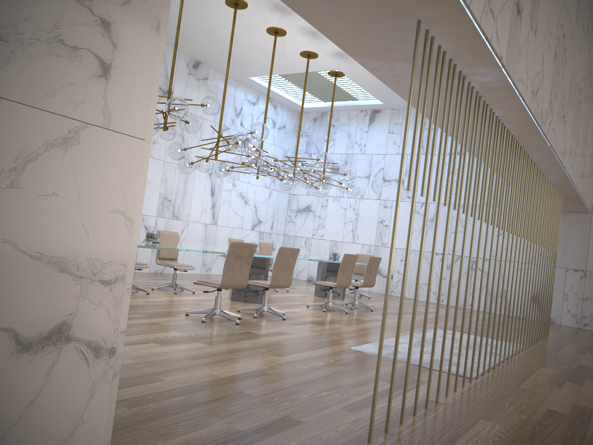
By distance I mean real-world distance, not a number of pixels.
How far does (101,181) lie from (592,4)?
8.46 meters

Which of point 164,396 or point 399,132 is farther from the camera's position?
point 399,132

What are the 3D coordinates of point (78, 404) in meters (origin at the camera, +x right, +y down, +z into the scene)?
(-0.43, 0.36, 1.02)

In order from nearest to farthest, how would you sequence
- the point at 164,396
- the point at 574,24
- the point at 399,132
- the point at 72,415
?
1. the point at 72,415
2. the point at 164,396
3. the point at 574,24
4. the point at 399,132

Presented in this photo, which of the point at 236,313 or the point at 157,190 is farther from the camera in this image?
the point at 157,190

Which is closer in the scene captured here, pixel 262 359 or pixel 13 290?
pixel 13 290

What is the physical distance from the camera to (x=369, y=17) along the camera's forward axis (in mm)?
3159

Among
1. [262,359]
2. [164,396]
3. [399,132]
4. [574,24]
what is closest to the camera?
[164,396]

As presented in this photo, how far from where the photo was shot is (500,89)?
13.6ft

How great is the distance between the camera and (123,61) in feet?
3.41

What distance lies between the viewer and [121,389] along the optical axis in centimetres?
330

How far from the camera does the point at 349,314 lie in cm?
853

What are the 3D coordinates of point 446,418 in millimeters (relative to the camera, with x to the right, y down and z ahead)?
(1031, 1350, 3537)

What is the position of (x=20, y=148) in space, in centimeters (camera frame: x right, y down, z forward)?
(-47, -13, 88)

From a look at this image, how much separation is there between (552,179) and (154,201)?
25.7 feet

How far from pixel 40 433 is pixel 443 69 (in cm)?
316

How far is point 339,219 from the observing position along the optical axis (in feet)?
47.7

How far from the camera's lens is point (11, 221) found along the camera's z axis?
0.88 meters

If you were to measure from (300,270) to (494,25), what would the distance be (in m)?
12.1

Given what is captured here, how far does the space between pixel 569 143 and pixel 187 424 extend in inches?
251

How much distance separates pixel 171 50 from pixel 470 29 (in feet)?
30.9

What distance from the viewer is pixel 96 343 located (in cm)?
104

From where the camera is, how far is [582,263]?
36.5ft
